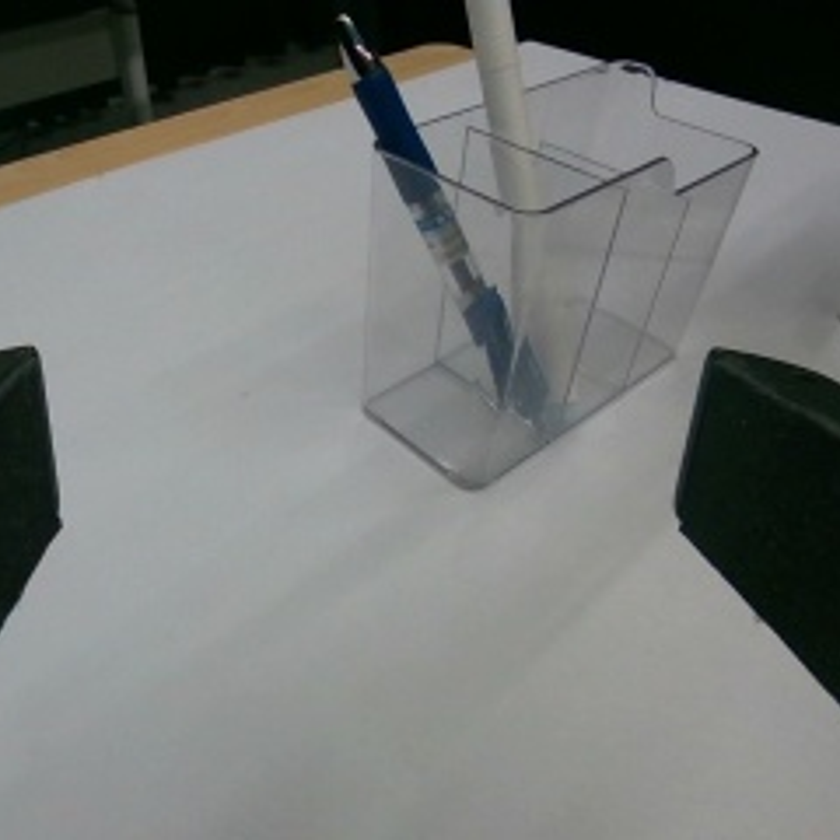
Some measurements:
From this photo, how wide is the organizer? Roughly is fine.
15 cm
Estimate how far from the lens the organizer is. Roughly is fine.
21 cm
